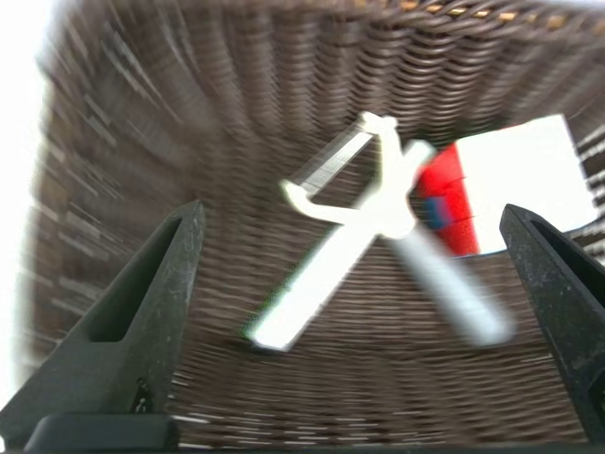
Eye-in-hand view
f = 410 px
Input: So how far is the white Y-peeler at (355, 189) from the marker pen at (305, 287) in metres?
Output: roughly 0.071 metres
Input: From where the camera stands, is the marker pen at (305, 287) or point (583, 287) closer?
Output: point (583, 287)
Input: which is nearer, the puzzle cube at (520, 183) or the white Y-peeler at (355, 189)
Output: the puzzle cube
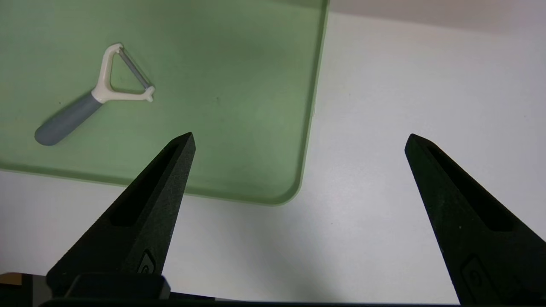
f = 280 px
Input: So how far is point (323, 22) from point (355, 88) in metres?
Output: roughly 0.081 metres
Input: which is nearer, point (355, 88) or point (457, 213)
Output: point (457, 213)
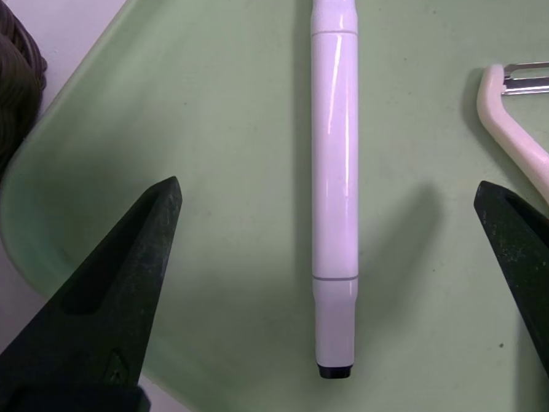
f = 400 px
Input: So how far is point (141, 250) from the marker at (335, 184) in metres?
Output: roughly 0.066 metres
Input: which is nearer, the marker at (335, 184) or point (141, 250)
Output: point (141, 250)
